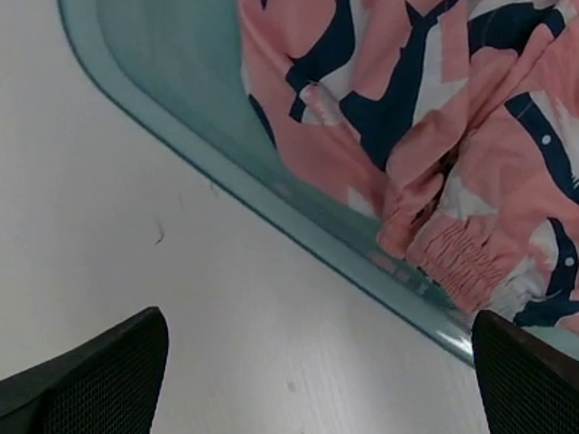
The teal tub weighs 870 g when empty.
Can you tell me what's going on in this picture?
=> Pink fabric with a navy and white pattern lies crumpled in a teal tub on a pale surface, with two dark gripper fingers at the bottom edge.
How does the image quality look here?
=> The picture is a bit soft and dim, but the main things are easy to make out.
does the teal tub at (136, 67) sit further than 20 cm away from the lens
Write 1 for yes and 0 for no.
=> 1
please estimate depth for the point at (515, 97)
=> 25.3 cm
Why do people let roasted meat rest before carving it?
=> Resting helps the meat keep more of its juices when it's cut.
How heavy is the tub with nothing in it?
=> 870 g
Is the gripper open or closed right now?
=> The gripper is open.
